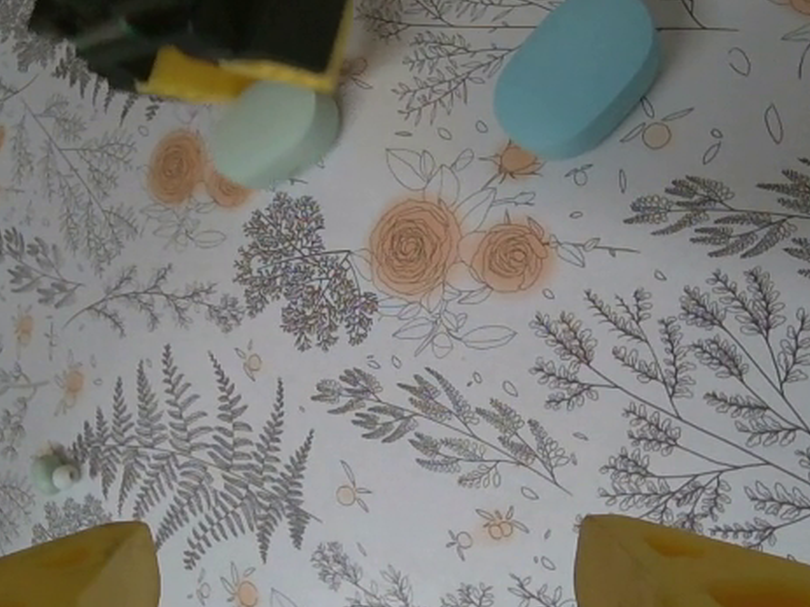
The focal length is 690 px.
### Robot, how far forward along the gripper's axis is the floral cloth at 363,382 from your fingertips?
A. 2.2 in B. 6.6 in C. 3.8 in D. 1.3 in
B.

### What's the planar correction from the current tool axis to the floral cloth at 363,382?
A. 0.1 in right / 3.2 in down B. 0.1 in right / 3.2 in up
A.

